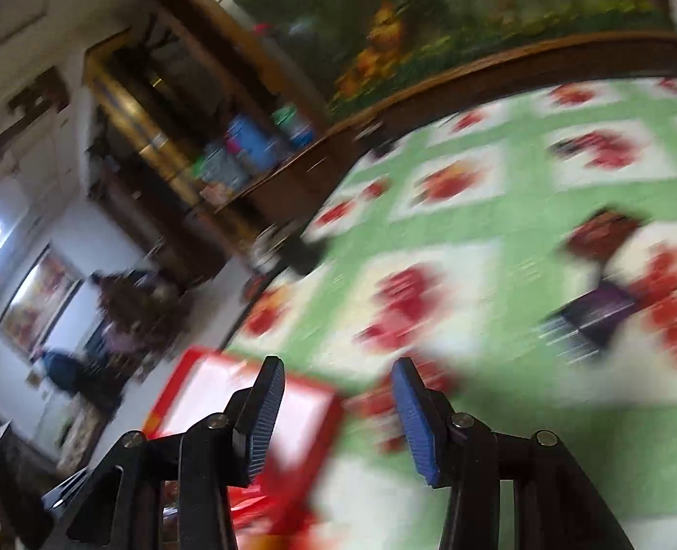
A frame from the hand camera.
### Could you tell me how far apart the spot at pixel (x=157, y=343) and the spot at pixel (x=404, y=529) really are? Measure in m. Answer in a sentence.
That's roughly 3.49 m.

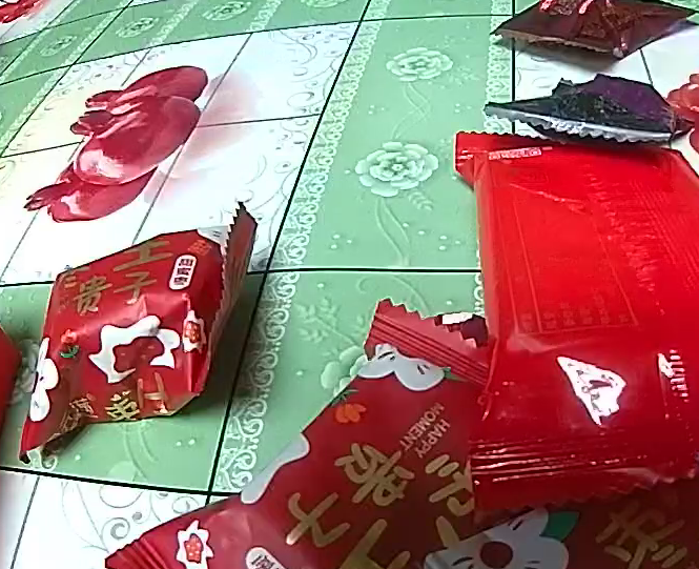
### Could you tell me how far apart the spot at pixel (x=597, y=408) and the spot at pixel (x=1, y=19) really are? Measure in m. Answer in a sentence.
That's roughly 0.46 m.

